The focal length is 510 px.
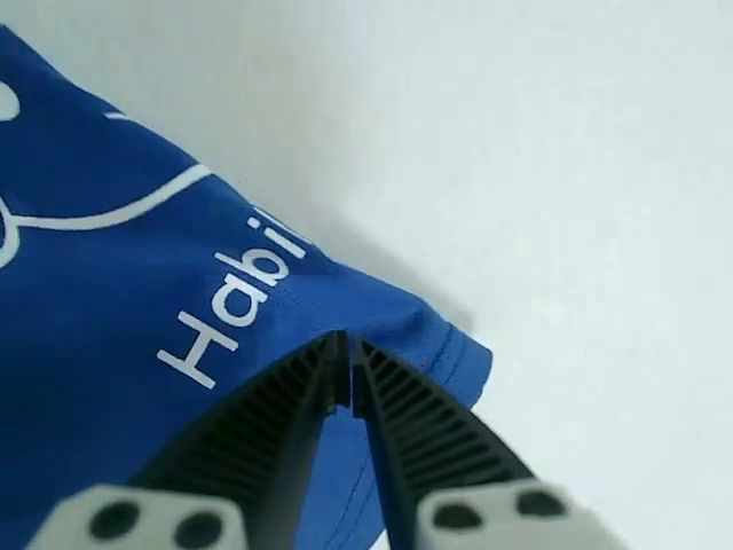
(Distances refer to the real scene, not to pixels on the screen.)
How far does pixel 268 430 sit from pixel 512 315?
0.355ft

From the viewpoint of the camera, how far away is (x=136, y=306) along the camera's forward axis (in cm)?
14.8

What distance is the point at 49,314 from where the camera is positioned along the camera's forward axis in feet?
0.472

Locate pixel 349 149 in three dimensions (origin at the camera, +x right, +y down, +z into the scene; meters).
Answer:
(-0.008, -0.039, 0.161)

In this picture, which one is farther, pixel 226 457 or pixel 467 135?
pixel 467 135

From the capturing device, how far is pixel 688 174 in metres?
0.178

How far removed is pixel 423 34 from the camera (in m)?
0.157

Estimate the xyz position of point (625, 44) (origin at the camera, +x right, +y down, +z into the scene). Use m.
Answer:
(0.080, -0.074, 0.165)

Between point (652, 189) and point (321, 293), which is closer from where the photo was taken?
point (321, 293)

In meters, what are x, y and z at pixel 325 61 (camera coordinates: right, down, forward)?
(-0.015, -0.064, 0.155)

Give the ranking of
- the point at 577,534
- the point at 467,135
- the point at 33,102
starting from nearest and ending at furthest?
the point at 577,534 < the point at 33,102 < the point at 467,135

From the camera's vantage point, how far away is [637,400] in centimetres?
19.3

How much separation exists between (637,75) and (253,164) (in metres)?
0.126

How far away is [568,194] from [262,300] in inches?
4.18

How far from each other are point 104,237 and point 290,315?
56mm

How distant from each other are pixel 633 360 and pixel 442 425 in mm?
122

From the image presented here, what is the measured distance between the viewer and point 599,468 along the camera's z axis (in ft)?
0.644

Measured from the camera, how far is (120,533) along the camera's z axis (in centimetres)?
7.3

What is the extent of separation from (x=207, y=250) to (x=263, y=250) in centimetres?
1.6

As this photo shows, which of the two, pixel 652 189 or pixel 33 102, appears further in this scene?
pixel 652 189

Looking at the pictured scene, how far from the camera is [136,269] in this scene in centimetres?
14.6

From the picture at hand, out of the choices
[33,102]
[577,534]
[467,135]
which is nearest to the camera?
[577,534]

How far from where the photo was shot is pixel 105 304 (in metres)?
0.146
